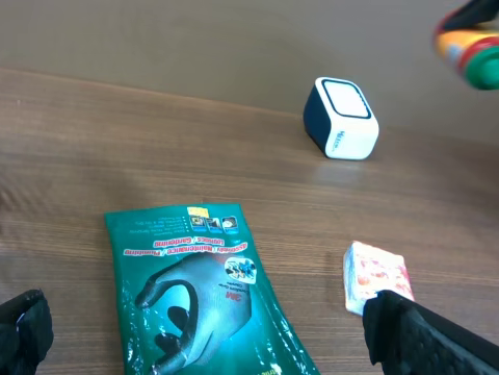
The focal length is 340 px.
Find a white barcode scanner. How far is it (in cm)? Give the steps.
Location: (340, 120)
Edges: (304, 112), (377, 126)
Apparent size = √((377 − 304)² + (126 − 112)²) = 74 px
Actual size ≈ 12.0 cm
Depth = focal length × actual size ÷ apparent size = 340 × 12.0 ÷ 74 = 55.1 cm
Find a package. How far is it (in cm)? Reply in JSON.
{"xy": [204, 323], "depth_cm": 24.7}
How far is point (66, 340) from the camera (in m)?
0.234
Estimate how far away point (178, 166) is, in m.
0.429
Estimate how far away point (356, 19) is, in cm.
55.5
